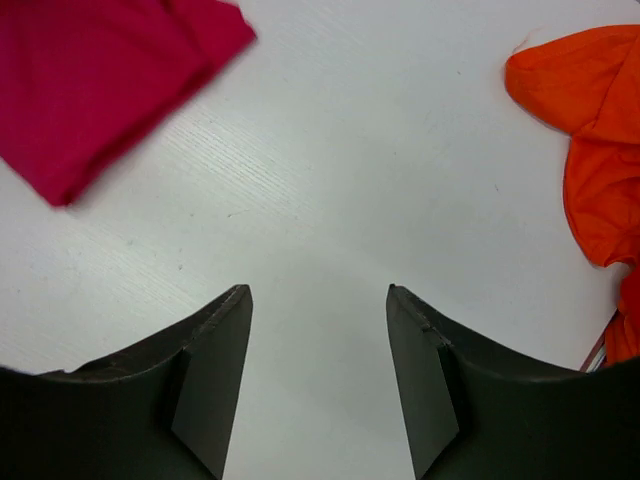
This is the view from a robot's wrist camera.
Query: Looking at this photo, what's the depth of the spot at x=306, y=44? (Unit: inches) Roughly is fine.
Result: It's 15 inches away.
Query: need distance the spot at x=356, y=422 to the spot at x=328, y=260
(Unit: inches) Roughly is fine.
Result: About 6 inches apart.
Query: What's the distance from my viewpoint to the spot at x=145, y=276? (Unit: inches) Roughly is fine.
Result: About 15 inches from the camera.
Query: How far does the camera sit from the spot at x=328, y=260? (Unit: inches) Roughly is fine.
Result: It's about 15 inches away.
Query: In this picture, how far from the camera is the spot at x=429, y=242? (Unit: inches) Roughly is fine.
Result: Its depth is about 15 inches.
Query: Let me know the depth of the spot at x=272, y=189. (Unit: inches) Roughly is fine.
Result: About 15 inches.
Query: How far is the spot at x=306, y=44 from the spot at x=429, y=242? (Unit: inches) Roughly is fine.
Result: Roughly 9 inches.
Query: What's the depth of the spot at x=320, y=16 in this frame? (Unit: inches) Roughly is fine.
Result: About 15 inches from the camera.
